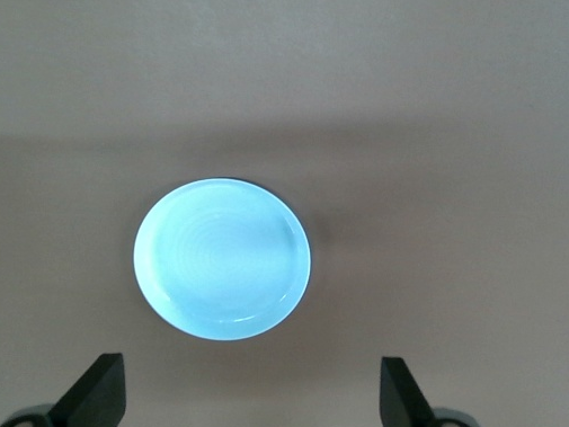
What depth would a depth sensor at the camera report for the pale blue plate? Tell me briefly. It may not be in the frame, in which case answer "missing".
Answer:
The distance between the lens and the pale blue plate is 47.8 cm.
